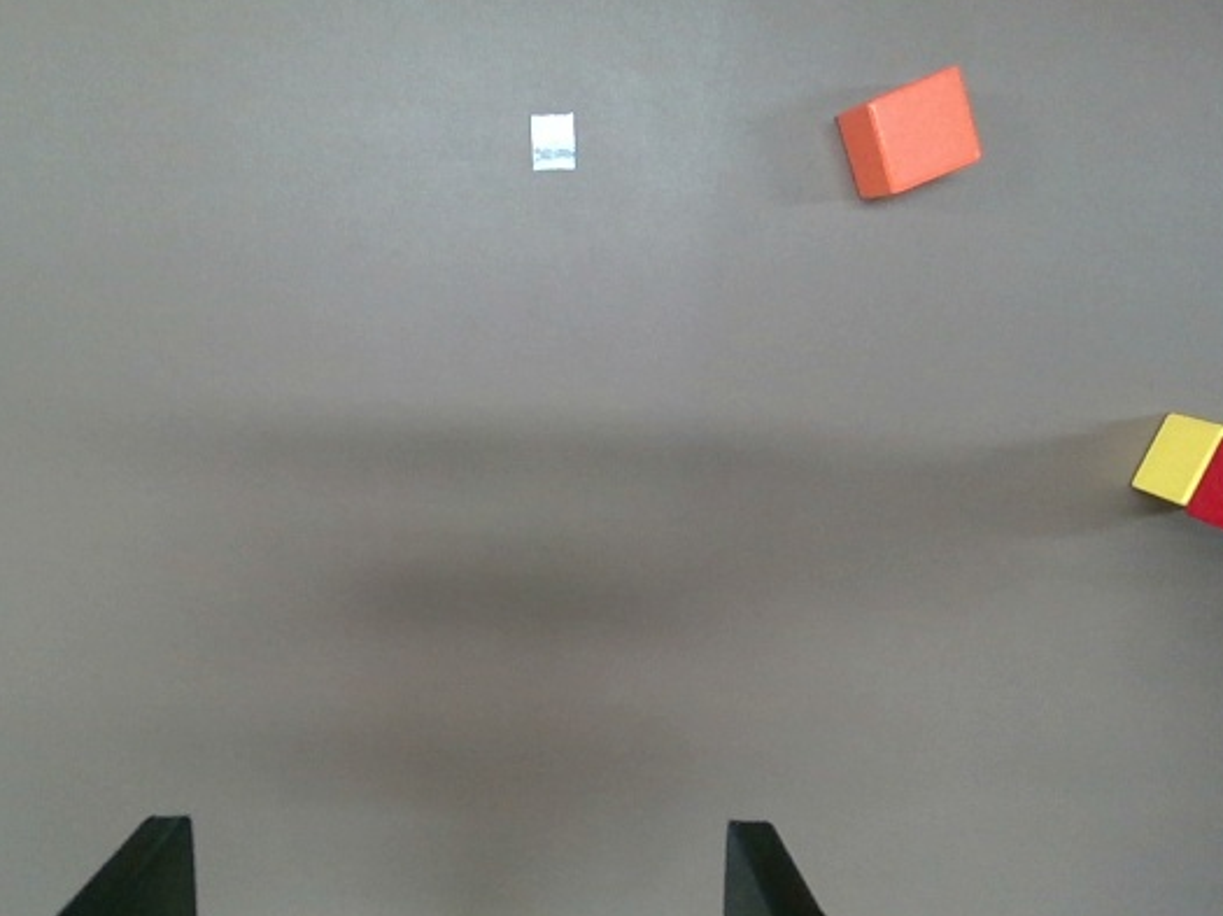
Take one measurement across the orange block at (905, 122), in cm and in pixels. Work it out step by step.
Real span ~ 5.0 cm
Edges: (893, 91), (929, 180)
Span in the image = sqrt((929 - 893)**2 + (180 - 91)**2) = 96 px
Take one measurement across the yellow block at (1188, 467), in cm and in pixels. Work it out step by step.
Real span ~ 4.9 cm
Edges: (1171, 501), (1212, 423)
Span in the image = sqrt((1212 - 1171)**2 + (501 - 423)**2) = 88 px
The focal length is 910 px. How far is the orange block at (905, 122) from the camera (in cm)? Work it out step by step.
Distance from the camera = focal length * real span / span in the image = 910 * 5.0 / 96 = 47.4 cm
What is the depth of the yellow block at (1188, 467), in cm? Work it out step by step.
Distance from the camera = focal length * real span / span in the image = 910 * 4.9 / 88 = 50.7 cm
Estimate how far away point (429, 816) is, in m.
0.629
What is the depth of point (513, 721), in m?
0.608
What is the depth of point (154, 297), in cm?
53.0
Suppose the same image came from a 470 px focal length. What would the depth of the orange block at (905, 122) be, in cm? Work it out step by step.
Distance from the camera = focal length * real span / span in the image = 470 * 5.0 / 96 = 24.5 cm
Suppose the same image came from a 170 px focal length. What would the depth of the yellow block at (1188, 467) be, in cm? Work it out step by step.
Distance from the camera = focal length * real span / span in the image = 170 * 4.9 / 88 = 9.5 cm
